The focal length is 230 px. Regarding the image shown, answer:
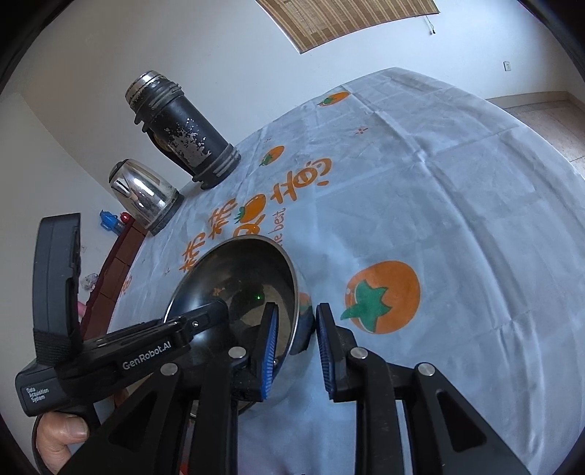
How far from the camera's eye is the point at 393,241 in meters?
0.16

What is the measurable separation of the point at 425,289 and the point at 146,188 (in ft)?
2.24

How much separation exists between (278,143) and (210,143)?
0.15 m

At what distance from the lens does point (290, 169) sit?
1.042ft

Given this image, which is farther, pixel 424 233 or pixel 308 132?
pixel 308 132

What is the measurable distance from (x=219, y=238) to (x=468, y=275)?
299 millimetres

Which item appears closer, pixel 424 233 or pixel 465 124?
pixel 424 233

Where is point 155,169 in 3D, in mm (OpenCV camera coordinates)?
(-1420, -836, 1859)

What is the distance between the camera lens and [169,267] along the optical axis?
37.5 cm

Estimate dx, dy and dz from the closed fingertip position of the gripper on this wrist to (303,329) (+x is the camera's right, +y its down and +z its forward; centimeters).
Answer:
(0.3, 0.3, -2.0)

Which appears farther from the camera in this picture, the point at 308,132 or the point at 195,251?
the point at 308,132

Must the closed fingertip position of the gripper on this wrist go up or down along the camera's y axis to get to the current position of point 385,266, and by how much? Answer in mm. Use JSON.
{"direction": "up", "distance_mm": 25}

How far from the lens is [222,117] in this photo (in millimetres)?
1400

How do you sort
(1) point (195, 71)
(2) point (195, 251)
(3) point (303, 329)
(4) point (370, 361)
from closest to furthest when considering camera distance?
(4) point (370, 361)
(3) point (303, 329)
(2) point (195, 251)
(1) point (195, 71)

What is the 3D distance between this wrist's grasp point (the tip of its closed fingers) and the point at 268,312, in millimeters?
25

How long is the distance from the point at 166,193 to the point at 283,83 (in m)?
1.18

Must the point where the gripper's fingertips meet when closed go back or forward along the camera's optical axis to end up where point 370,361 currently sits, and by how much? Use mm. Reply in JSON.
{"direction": "back", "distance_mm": 55}

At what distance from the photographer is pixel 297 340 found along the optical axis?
10.4 centimetres

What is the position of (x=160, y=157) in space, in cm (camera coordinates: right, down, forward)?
(-129.6, -90.7, 175.7)

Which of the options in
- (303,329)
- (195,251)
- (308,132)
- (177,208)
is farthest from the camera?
(177,208)

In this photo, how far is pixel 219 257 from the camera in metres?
0.18

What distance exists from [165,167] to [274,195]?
2136 millimetres

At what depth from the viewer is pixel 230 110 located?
135.4cm

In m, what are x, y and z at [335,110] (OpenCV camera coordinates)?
(0.082, -0.286, 0.385)

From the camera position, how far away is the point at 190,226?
0.42m

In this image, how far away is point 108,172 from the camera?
1811 millimetres

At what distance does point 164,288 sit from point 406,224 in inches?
14.67
